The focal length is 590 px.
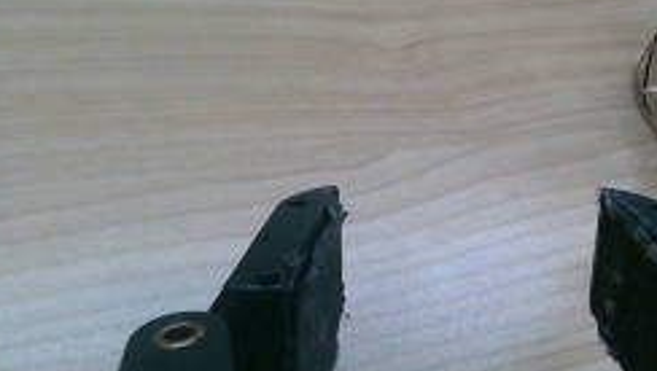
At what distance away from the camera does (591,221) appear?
0.558 feet

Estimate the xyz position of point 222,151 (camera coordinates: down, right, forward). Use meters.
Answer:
(-0.010, -0.030, 0.175)

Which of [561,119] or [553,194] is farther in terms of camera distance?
[561,119]

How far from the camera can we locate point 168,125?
179 millimetres

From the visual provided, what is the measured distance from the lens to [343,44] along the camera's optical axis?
20.8 cm

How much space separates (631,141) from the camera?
192 millimetres

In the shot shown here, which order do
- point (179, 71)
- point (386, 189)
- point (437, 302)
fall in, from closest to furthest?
point (437, 302)
point (386, 189)
point (179, 71)

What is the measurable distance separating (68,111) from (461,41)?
13.2 cm

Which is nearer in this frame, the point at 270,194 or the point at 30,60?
the point at 270,194

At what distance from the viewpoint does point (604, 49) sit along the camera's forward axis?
0.220 metres

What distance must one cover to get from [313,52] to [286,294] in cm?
14.3

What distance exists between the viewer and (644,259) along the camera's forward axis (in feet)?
0.258

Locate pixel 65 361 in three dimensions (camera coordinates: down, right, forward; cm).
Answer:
(3.9, -5.7, 13.7)

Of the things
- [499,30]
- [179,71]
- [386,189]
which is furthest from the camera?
[499,30]

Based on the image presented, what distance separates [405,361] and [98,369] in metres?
0.069

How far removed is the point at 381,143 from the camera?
0.182m

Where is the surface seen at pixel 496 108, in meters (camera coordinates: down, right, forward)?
(-0.026, 0.058, 0.195)

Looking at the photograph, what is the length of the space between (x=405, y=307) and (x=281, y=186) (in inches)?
1.95

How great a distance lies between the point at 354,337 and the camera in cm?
14.4

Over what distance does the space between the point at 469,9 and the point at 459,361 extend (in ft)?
0.474

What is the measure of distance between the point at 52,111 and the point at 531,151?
14.4cm

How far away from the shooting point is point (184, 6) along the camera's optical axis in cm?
21.2

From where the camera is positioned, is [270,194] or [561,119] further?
[561,119]
